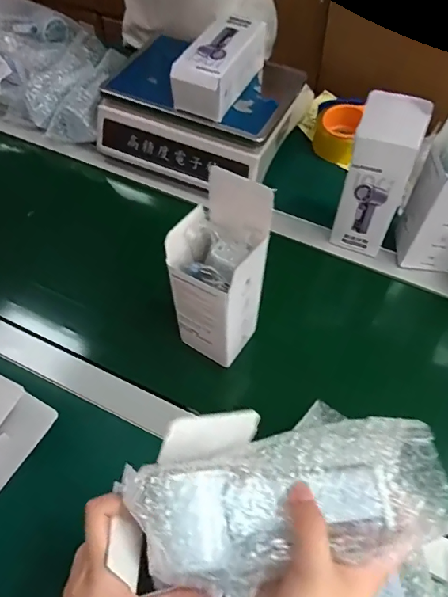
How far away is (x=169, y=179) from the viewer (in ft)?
2.544

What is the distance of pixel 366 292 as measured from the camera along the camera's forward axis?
77.8 cm

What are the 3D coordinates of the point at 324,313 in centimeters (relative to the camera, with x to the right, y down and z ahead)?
(17.0, 2.6, 79.8)

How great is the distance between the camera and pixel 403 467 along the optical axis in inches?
11.31

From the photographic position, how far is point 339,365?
81.5 centimetres

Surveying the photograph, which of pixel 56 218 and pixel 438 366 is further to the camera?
pixel 56 218

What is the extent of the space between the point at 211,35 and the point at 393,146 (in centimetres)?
32.5

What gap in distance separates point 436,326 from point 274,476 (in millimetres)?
560

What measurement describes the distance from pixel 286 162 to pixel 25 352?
28.58 inches

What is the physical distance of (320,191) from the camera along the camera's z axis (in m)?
0.782

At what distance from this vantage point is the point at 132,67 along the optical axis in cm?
74.8

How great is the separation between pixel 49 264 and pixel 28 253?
0.048 m

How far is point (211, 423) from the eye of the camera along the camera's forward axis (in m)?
0.330

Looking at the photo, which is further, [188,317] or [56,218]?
[56,218]

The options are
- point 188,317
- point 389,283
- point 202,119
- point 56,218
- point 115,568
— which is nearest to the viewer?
point 115,568

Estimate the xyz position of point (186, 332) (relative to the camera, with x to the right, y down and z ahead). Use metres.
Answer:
(-0.047, 0.043, 0.588)

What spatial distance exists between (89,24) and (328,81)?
1034mm

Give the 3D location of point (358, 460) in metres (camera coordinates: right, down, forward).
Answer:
(0.085, 0.102, 0.299)

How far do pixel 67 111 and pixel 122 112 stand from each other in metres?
0.114

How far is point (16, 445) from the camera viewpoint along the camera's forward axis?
51.0 cm

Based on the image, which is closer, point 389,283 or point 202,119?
point 202,119

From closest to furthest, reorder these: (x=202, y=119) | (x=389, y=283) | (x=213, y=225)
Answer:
1. (x=213, y=225)
2. (x=202, y=119)
3. (x=389, y=283)

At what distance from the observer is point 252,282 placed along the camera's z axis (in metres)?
0.508
